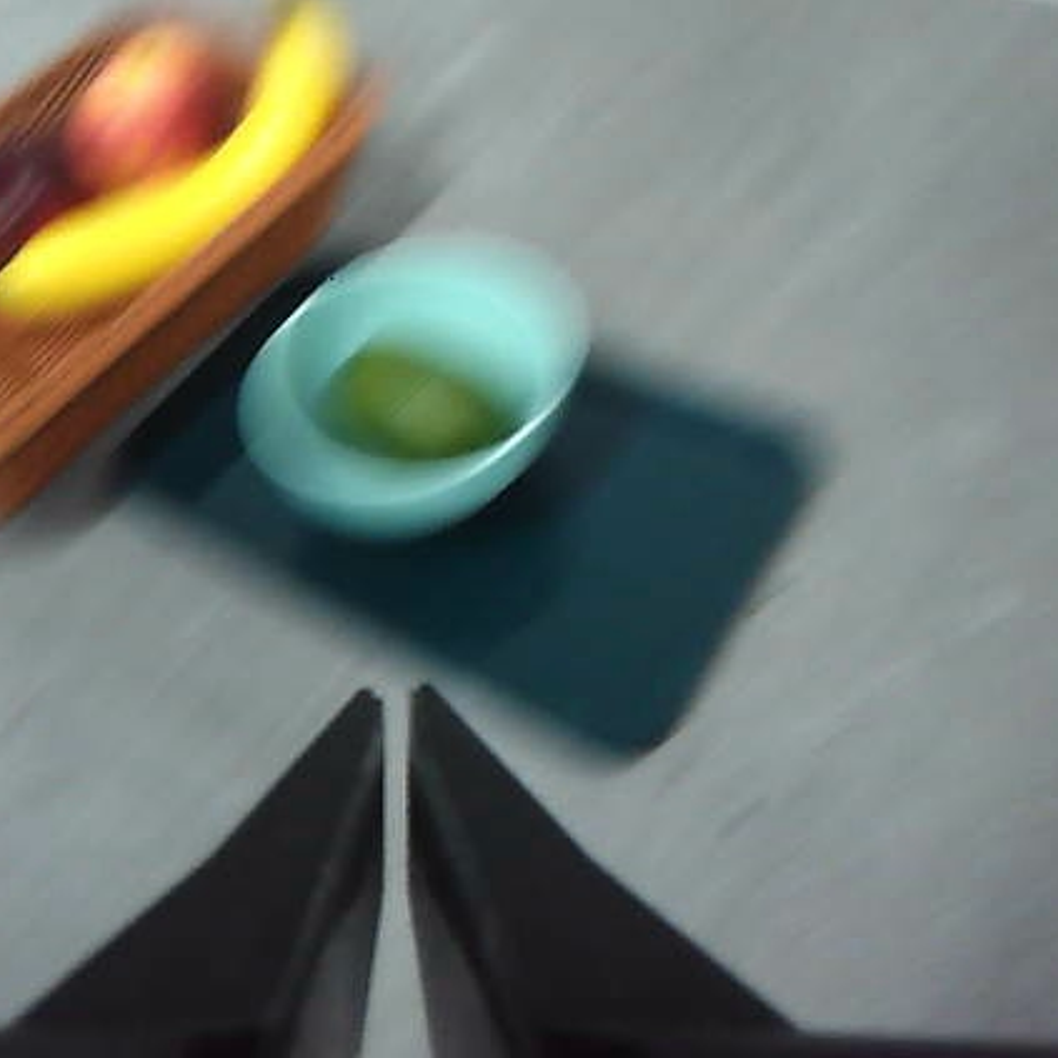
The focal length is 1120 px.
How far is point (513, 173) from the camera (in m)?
0.609
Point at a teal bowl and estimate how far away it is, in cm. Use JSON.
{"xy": [483, 306], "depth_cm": 46.9}
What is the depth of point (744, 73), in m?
0.638
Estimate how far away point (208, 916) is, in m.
0.078
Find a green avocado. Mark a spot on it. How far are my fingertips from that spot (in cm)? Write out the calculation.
Where the fingertips would meet: pixel (399, 725), depth ≈ 12.3 cm
Green avocado: pixel (396, 406), depth ≈ 43.4 cm
Ahead = object depth − fingertip depth = 43.4 − 12.3 = 31.1 cm
Right of the fingertips ≈ 0.1 cm
Down from the fingertips ≈ -4.8 cm
Straight-line distance = √(ahead² + right² + down²) = √(31.1² + 0.1² + (-4.8)²) = 31.5 cm
